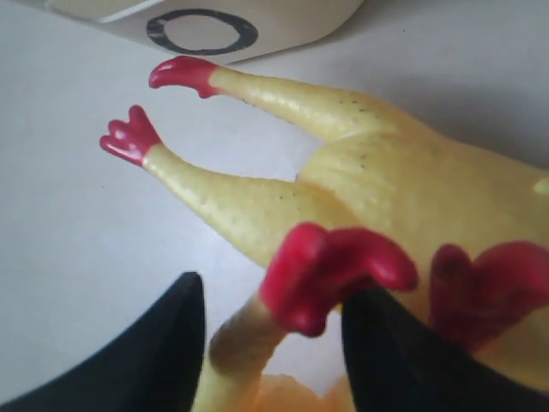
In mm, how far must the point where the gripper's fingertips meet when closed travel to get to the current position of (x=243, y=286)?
158

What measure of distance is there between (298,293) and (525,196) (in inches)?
3.63

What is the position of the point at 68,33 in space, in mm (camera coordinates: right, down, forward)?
(-214, -161, 447)

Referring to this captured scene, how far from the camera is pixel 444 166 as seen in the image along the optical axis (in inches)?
5.58

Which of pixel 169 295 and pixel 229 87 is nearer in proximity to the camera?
pixel 169 295

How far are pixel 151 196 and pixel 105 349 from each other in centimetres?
27.1

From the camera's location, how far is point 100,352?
0.078m

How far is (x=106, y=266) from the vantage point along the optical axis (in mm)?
372

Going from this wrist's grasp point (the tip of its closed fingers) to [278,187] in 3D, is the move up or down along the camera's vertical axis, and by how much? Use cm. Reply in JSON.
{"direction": "up", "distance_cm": 3.2}

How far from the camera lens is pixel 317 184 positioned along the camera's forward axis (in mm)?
152

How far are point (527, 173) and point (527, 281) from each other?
7.3 centimetres

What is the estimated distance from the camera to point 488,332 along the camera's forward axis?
0.097 meters

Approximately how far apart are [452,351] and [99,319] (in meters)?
0.358

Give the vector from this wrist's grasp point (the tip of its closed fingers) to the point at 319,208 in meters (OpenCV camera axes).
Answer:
(0.016, -0.025, 0.022)

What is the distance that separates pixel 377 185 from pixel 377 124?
30 mm

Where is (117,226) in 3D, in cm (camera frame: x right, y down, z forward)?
(-13.4, 3.3, 36.7)

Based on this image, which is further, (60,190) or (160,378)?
(60,190)

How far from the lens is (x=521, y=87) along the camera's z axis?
18.6 cm

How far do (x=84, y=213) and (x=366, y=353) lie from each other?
0.366m

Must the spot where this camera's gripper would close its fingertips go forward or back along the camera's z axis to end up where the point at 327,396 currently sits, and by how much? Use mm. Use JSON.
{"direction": "forward", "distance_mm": 38}

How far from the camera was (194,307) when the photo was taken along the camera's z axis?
102 millimetres

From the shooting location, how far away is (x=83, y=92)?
41.9 cm

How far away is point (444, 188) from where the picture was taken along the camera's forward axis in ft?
0.446

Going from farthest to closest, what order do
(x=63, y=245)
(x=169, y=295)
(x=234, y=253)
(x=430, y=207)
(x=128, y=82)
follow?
1. (x=63, y=245)
2. (x=128, y=82)
3. (x=234, y=253)
4. (x=430, y=207)
5. (x=169, y=295)

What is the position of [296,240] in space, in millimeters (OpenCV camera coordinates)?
(4, 9, 73)

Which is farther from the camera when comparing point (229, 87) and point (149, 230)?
point (149, 230)

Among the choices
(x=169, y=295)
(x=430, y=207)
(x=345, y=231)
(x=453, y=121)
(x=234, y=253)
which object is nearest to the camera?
(x=345, y=231)
